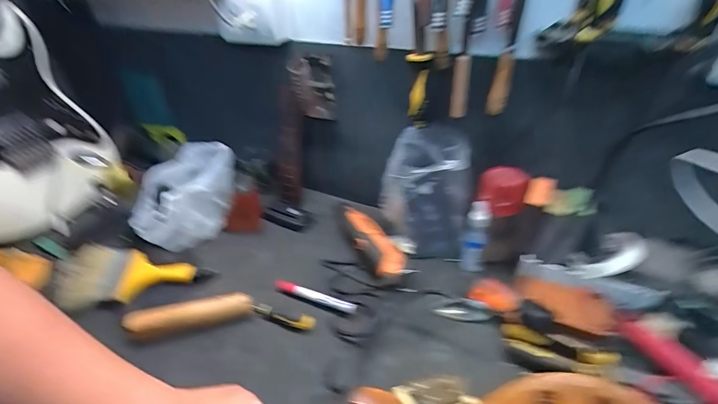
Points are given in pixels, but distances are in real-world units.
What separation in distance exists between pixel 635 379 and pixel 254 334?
1.656 feet

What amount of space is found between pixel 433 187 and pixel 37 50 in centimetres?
82.3

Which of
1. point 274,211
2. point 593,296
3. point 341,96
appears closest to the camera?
point 593,296

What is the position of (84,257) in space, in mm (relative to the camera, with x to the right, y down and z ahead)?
(-488, 98, 641)

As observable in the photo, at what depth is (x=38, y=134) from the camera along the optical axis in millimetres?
714

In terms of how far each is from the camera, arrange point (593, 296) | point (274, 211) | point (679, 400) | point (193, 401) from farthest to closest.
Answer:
point (274, 211)
point (593, 296)
point (679, 400)
point (193, 401)

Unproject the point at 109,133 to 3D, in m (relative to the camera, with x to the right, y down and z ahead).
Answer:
(-0.609, -0.168, 0.882)

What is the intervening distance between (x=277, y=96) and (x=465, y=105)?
37.6 centimetres

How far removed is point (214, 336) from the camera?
53.1 centimetres

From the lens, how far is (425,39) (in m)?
0.52

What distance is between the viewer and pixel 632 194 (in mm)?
551

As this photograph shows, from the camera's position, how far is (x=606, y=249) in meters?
0.57

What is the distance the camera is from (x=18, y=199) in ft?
2.25

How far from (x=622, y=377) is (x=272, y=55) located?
70.8cm

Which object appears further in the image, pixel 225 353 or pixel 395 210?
pixel 395 210

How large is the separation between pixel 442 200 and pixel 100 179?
730mm

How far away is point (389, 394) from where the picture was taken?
42.7 cm

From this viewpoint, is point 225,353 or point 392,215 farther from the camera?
point 392,215

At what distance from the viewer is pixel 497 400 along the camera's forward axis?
1.359 ft

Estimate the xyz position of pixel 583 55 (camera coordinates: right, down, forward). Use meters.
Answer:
(0.278, -0.181, 0.447)

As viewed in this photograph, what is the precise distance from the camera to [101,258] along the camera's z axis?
637mm

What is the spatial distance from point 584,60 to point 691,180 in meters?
0.19

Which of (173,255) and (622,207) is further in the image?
(173,255)
